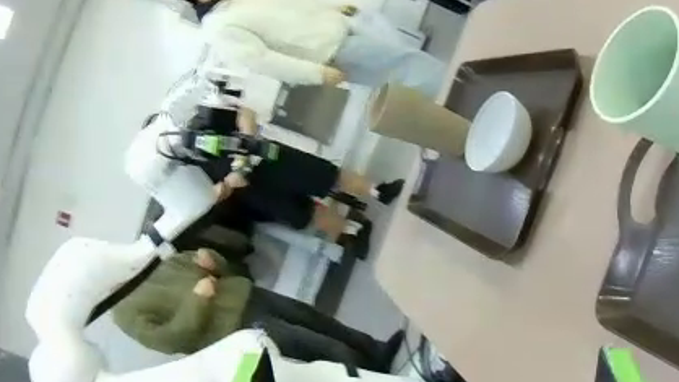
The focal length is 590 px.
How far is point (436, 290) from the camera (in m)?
0.90
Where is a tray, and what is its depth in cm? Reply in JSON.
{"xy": [486, 210], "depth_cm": 83.1}
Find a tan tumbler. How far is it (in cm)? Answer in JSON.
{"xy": [403, 114], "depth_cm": 89.3}
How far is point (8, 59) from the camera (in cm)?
319.0
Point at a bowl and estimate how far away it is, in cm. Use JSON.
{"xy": [501, 130], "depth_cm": 77.1}
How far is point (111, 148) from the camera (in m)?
4.23
